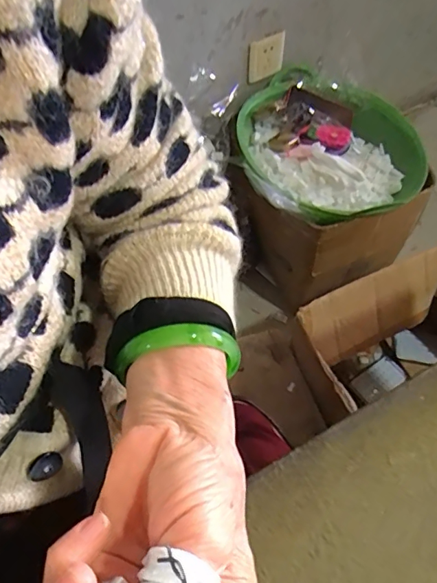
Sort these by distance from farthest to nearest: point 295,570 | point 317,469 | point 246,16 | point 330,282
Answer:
1. point 330,282
2. point 246,16
3. point 317,469
4. point 295,570

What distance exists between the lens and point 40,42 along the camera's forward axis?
0.173 m

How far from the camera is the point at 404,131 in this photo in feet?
3.281

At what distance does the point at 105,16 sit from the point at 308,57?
0.958 m

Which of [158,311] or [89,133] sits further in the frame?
[158,311]

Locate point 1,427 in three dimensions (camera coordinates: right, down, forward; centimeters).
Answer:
(-11.4, 7.2, 24.5)

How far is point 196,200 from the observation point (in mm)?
323

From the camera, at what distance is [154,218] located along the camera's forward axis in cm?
31.4

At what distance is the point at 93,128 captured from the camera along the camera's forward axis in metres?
0.228

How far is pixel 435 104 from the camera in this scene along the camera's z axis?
1510mm

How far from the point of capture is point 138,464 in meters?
0.208

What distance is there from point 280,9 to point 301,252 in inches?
18.56

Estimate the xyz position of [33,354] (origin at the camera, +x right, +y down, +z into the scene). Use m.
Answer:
(-0.103, 0.035, 0.260)

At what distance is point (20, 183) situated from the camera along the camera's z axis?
20.4cm

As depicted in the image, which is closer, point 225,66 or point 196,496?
point 196,496

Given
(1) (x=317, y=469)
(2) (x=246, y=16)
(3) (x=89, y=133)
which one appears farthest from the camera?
(2) (x=246, y=16)

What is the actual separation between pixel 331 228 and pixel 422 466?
638 mm

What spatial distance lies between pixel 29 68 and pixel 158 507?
0.571 feet

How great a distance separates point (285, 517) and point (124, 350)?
13.3 centimetres

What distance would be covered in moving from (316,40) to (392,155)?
0.975 feet

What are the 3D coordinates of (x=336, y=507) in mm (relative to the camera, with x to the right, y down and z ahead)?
(68, 125, 271)

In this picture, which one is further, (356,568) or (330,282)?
(330,282)

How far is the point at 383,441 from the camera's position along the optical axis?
0.950 ft
